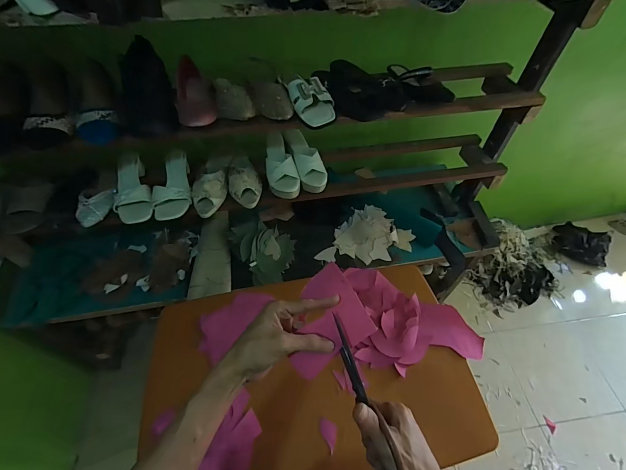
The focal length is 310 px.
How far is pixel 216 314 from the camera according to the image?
31.69 inches

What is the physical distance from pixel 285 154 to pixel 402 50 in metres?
0.477

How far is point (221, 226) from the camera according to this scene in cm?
101.2

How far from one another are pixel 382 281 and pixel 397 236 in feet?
0.816

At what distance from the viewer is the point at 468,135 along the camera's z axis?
43.04 inches

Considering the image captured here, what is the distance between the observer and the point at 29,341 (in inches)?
38.17

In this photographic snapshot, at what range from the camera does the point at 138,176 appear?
2.805 ft

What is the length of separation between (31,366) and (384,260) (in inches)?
45.59

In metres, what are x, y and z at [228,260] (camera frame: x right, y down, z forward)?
(-0.261, 0.081, 0.973)

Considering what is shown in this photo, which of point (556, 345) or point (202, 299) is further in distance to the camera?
point (556, 345)

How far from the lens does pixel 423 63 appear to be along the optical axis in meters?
0.947

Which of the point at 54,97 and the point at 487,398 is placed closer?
the point at 54,97

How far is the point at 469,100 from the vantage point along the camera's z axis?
810 millimetres

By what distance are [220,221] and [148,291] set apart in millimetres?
300

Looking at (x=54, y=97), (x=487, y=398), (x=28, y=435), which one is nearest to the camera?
(x=54, y=97)

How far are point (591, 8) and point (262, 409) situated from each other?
1091mm

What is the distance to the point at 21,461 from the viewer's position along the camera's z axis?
934mm

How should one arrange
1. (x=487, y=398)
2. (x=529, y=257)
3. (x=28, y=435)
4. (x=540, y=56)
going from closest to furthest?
(x=540, y=56) < (x=28, y=435) < (x=487, y=398) < (x=529, y=257)

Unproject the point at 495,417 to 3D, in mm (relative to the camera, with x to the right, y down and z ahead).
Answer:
(756, 756, 1293)

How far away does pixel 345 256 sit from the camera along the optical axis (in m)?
1.039

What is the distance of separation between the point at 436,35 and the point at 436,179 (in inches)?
16.02

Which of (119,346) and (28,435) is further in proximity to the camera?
(119,346)

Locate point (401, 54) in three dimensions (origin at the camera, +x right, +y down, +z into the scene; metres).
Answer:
(0.267, -0.545, 0.942)
